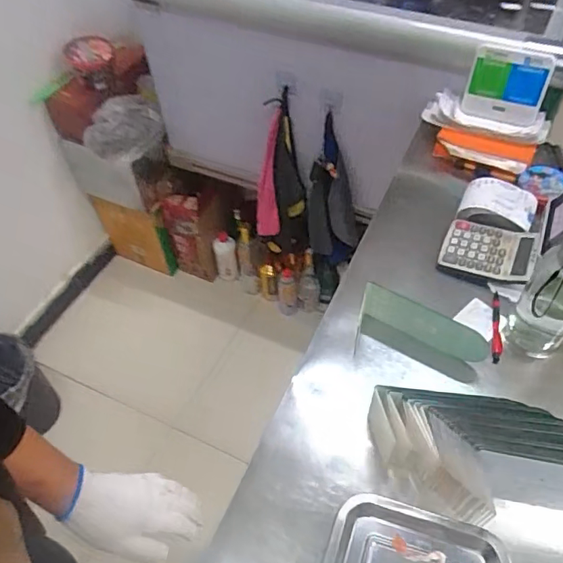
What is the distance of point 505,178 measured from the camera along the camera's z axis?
975 mm

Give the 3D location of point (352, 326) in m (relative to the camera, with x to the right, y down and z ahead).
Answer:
(0.110, 0.075, 0.795)

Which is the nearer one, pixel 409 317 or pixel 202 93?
pixel 409 317

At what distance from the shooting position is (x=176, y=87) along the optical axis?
142.4 cm

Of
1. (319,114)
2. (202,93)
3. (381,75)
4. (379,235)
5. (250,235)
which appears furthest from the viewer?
(250,235)

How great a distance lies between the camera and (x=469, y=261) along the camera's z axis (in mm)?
852

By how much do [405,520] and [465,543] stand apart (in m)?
0.07

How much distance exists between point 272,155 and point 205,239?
437 mm

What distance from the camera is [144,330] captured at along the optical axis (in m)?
1.84

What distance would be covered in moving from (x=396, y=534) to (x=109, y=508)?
33.8 cm

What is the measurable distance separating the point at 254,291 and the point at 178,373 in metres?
0.40

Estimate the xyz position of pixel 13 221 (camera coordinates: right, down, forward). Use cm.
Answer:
(-84.6, -17.4, 168.0)

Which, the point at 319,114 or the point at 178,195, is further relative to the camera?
the point at 178,195

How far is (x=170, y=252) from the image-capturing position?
72.21 inches

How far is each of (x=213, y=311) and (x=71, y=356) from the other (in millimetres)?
532

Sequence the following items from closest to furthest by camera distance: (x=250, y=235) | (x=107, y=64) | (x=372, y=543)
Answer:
(x=372, y=543) < (x=107, y=64) < (x=250, y=235)

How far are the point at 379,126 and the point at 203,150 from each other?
21.12 inches

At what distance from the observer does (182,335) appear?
1820mm

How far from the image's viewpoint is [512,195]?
91.7cm

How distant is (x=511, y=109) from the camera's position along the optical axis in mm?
1000

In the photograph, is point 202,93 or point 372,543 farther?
point 202,93

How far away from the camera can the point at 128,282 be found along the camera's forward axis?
1837 mm

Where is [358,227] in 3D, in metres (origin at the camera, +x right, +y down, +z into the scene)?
(0.211, -0.138, 1.433)
